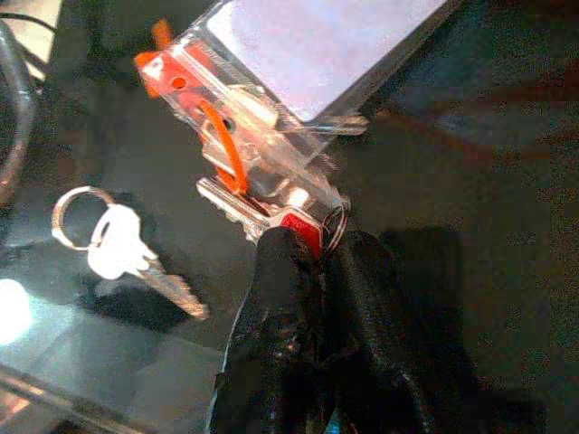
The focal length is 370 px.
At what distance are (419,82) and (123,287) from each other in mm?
127

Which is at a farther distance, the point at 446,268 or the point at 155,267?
the point at 155,267

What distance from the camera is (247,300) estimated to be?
0.232 feet

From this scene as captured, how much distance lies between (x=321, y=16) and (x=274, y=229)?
2.13 inches

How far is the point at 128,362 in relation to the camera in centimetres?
14.5

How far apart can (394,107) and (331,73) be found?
2.8cm

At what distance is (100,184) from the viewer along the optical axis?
0.465 feet

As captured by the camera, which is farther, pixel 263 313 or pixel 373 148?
pixel 373 148

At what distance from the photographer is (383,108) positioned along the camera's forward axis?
110 mm

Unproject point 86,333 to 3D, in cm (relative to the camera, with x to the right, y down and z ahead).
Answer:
(-8.3, 5.0, 15.0)

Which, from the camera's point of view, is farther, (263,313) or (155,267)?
(155,267)

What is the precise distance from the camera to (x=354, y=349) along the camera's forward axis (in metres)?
0.062

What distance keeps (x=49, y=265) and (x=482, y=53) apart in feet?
0.571

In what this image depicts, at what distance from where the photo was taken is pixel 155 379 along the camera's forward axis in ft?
0.466

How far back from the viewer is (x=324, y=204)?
10.7 cm

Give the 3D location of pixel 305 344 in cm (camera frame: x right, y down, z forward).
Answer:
(0.3, 2.2, 6.0)

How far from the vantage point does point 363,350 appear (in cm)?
6.0
